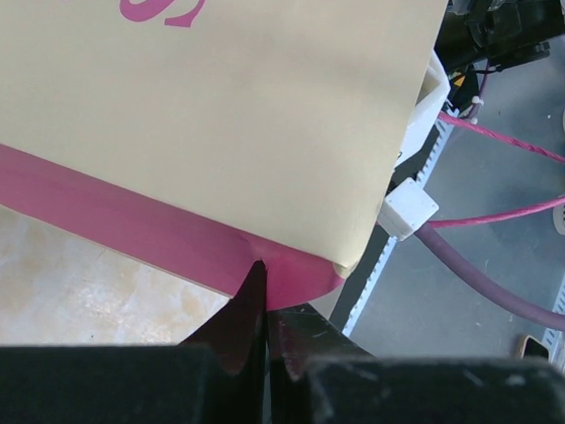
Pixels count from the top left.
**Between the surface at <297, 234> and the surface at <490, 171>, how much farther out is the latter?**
around 47.5 centimeters

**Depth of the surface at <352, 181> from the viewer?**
around 10.3 centimeters

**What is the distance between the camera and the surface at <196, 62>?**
around 10.1 centimeters

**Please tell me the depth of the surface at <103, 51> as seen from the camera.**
around 10.2 centimeters

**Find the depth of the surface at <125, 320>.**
around 31.6 centimeters

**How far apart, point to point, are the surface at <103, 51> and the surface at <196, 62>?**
around 2.3 centimeters

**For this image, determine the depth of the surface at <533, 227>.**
around 63.1 centimeters

